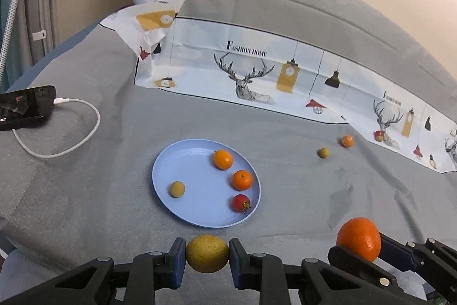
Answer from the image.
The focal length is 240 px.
Q1. Give the depth of the small yellow-green fruit @ [207, 254] relative to the camera.
A1. 5.1in

Q2. Would the light blue plate @ [183, 170] go between two walls 4.2in apart? Yes or no?
A2. No

Q3. What depth does the camera see the orange @ [347, 141] at?
A3. 23.8in

Q4. please estimate depth for the printed deer-pattern sheet @ [279, 80]
A4. 27.5in

Q5. What distance is the red tomato @ [241, 202] from the camera at?
A5. 15.8in

